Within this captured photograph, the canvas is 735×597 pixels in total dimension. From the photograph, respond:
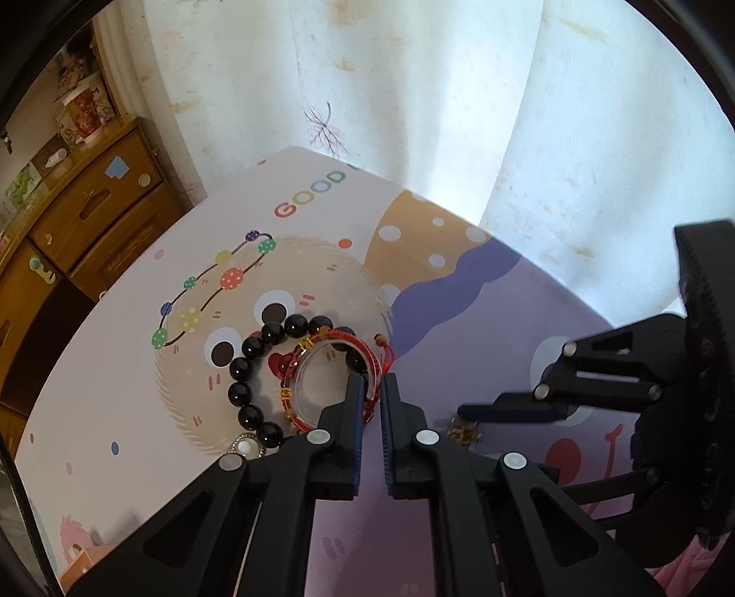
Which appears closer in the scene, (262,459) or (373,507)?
(262,459)

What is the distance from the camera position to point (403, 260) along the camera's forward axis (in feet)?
0.67

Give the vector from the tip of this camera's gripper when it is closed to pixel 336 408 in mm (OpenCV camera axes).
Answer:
(-10, 0, -32)

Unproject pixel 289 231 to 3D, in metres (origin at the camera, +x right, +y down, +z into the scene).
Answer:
(-0.063, -0.066, 0.221)

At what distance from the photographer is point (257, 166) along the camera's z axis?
10.82 inches

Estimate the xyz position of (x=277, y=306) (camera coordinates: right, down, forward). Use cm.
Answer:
(-6.0, -0.4, 18.7)

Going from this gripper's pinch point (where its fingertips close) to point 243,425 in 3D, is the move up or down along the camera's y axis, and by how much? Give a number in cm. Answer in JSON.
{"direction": "down", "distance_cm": 2.9}

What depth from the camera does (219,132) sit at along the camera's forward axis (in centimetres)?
25.6

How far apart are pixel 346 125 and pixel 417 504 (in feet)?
0.98

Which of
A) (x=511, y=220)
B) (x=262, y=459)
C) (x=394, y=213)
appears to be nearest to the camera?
(x=262, y=459)

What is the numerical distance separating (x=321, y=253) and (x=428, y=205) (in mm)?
106

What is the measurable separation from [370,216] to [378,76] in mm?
119

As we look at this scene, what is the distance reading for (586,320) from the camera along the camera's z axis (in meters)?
0.18

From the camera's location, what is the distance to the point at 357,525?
12.2 cm

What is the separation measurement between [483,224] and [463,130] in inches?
3.31

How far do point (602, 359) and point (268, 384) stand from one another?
185 millimetres

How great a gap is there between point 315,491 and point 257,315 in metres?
0.14

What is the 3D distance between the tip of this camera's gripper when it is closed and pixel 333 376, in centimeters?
3.9

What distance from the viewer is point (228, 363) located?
167 mm

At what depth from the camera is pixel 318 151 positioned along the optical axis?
11.12 inches

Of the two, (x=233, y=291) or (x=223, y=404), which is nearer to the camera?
(x=223, y=404)

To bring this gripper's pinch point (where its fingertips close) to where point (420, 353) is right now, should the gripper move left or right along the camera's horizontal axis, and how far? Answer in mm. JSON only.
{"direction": "right", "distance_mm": 34}

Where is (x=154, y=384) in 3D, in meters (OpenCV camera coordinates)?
(-0.153, 0.052, 0.158)

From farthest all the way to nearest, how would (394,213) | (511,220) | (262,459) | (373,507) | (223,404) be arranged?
(394,213) > (511,220) > (223,404) > (373,507) > (262,459)

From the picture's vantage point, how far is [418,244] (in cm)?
21.2

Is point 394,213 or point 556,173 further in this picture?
point 394,213

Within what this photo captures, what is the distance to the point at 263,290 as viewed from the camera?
19.3cm
